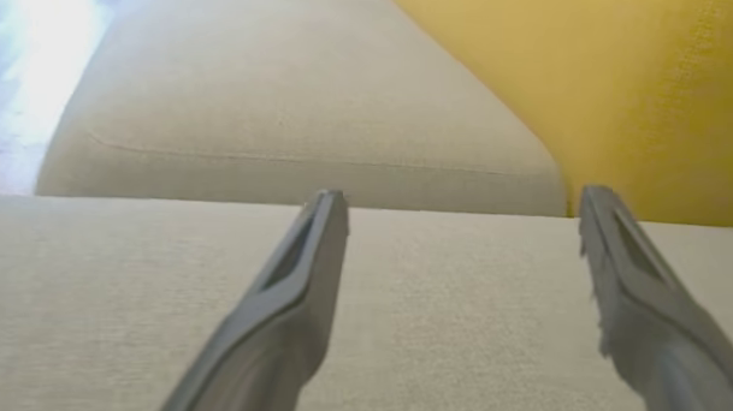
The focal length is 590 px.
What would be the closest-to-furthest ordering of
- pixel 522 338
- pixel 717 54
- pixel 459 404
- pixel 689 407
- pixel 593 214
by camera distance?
1. pixel 689 407
2. pixel 593 214
3. pixel 459 404
4. pixel 522 338
5. pixel 717 54

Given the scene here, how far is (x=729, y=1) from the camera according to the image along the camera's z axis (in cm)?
56.2

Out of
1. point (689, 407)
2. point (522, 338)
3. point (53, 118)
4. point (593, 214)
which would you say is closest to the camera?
point (689, 407)

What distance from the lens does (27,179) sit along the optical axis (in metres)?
1.093

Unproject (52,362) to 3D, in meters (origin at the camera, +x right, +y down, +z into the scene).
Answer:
(-0.134, 0.067, 0.280)

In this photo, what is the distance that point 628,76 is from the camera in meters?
0.651

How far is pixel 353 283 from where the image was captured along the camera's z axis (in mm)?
361

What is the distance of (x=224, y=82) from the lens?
656mm

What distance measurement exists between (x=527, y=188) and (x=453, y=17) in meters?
0.594

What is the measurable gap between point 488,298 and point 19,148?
1.097m

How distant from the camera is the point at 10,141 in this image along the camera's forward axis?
3.925ft

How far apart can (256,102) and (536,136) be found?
409mm

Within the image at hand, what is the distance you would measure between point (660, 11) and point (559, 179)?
237mm

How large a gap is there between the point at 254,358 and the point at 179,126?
54.3cm

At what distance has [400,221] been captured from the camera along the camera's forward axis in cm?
44.9

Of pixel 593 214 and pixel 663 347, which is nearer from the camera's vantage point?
pixel 663 347

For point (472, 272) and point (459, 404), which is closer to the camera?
point (459, 404)

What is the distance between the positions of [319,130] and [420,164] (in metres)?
0.112

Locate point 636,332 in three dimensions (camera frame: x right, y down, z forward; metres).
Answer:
(0.036, 0.017, 0.075)

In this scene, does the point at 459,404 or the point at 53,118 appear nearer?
the point at 459,404

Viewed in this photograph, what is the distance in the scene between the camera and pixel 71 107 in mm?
626

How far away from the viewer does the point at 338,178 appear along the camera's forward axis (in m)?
0.603

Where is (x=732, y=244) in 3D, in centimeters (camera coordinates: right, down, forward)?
(34.6, 3.9, 51.7)
